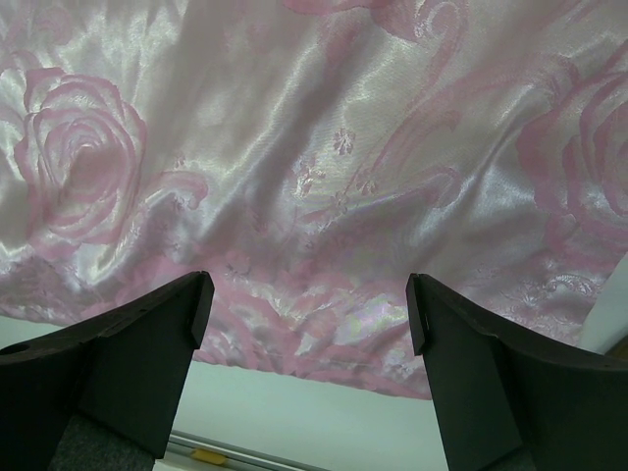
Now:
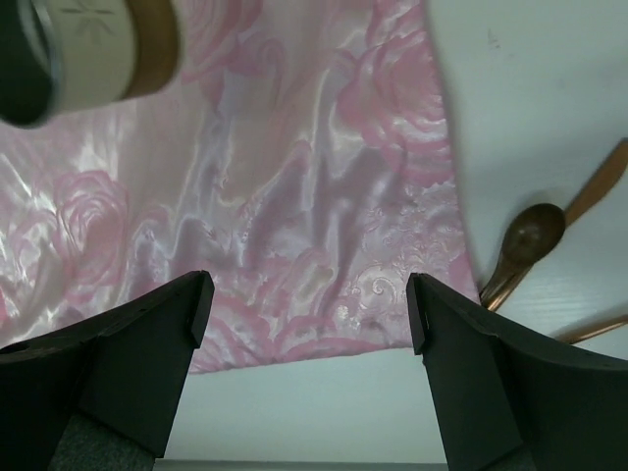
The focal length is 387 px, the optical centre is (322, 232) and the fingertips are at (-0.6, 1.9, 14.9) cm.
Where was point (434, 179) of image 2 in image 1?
[587, 264]
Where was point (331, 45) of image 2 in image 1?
[555, 48]
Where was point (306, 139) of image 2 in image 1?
[455, 170]
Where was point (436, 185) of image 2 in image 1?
[584, 271]
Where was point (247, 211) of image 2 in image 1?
[325, 219]
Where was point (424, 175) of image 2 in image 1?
[578, 256]
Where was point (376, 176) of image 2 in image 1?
[519, 237]
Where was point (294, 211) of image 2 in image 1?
[394, 240]
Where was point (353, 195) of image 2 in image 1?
[476, 247]
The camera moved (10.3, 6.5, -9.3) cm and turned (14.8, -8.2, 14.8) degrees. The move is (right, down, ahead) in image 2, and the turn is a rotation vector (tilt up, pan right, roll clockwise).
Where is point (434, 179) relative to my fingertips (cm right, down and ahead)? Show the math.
In image 1: (587, 264)
Lens distortion: small
Without the rotation = (587, 264) rotated by (-14.8, 8.2, -14.8) degrees = (702, 289)
Parallax in x = 702 − 434 = 268 px
Pixels from centre = 702 − 322 = 380 px
Depth = (focal length × move right − pixels from centre × move ahead) / parallax = (387 × 10.3 − 380 × (-9.3)) / 268 = (3986.1 − (-3534)) / 268 = 7520.1 / 268 = 28.1 cm
Right of the camera = (x − centre x) × depth / focal length = (434 − 322) × 28.1 / 387 = 8.1 cm
Down from the camera = (y − centre y) × depth / focal length = (179 − 232) × 28.1 / 387 = -3.8 cm
Offset = (right, down, depth) − fingertips = (8.1, -3.8, 28.1) − (-0.6, 1.9, 14.9) = (8.7, -5.7, 13.2) cm
Between the fingers? no
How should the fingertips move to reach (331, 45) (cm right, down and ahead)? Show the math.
In image 1: (555, 48)
Lens distortion: small
Without the rotation = (555, 48) rotated by (-14.8, 8.2, -14.8) degrees = (564, 91)
Parallax in x = 564 − 331 = 233 px
Pixels from centre = 564 − 322 = 242 px
Depth = (focal length × move right − pixels from centre × move ahead) / parallax = (387 × 10.3 − 242 × (-9.3)) / 233 = (3986.1 − (-2250.6)) / 233 = 6236.7 / 233 = 26.8 cm
Right of the camera ≈ 0.6 cm
Down from the camera ≈ -13.1 cm
Offset = (right, down, depth) − fingertips = (0.6, -13.1, 26.8) − (-0.6, 1.9, 14.9) = (1.2, -15.0, 11.9) cm
Between the fingers? no
